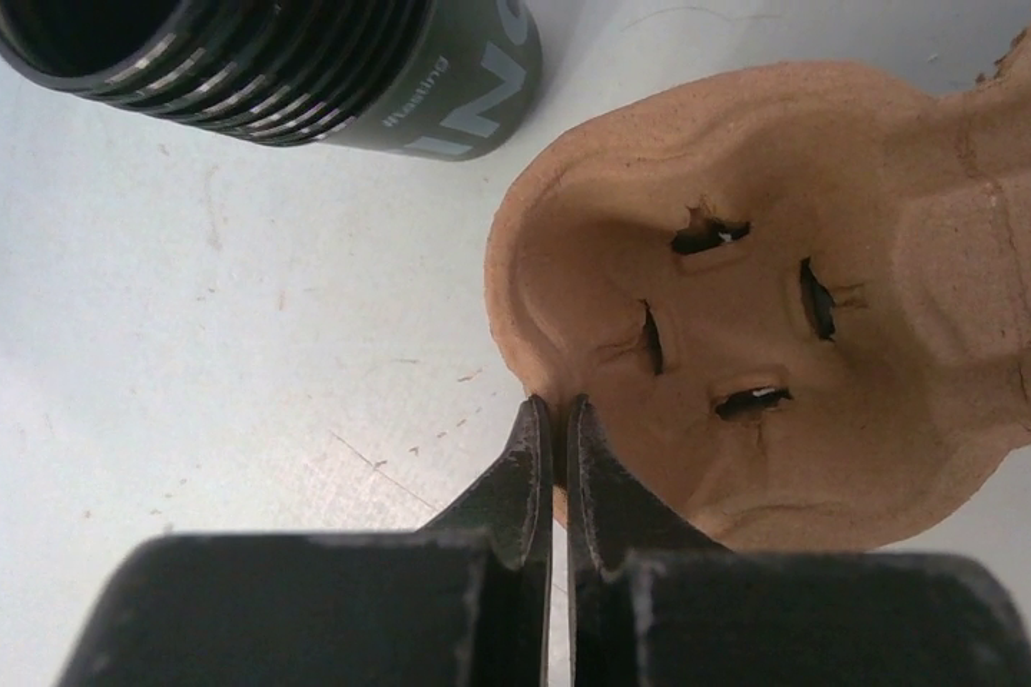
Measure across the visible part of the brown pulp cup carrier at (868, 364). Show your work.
Actual size: about 10.0 cm
Endpoints: (809, 62), (903, 538)
Size in the image = sqrt((903 - 809)^2 + (538 - 62)^2) = 485 px
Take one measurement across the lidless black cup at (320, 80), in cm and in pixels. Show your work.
Actual size: about 13.9 cm
Endpoints: (30, 80), (540, 80)
Size in the image = 540 - 30 = 510 px
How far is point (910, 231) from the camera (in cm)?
11.7
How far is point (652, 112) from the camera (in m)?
0.137
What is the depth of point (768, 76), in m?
0.125
